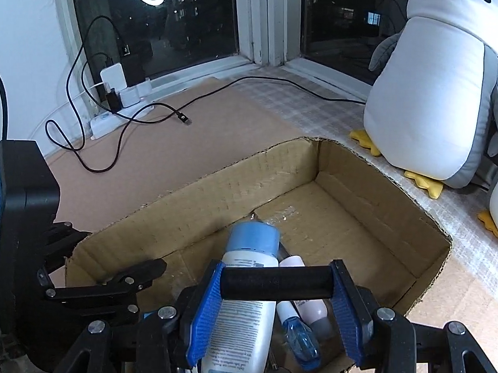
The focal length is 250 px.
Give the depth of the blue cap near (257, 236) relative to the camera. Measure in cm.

Maybe 19.7 cm.

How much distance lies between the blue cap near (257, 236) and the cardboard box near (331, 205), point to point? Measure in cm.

Looks like 9.2 cm.

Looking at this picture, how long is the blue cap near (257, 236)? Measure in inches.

It comes to about 1.6 in.

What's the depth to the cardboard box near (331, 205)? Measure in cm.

About 25.0 cm.

